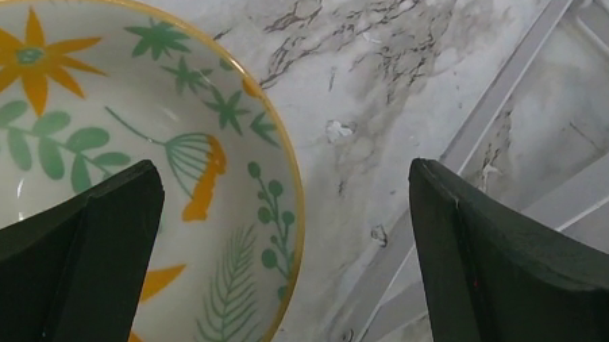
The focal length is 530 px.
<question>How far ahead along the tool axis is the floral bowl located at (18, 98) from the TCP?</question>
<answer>2.4 cm</answer>
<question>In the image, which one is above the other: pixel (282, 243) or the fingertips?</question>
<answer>the fingertips</answer>
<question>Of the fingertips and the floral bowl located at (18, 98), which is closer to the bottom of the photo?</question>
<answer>the fingertips</answer>
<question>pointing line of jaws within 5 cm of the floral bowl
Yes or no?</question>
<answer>no</answer>
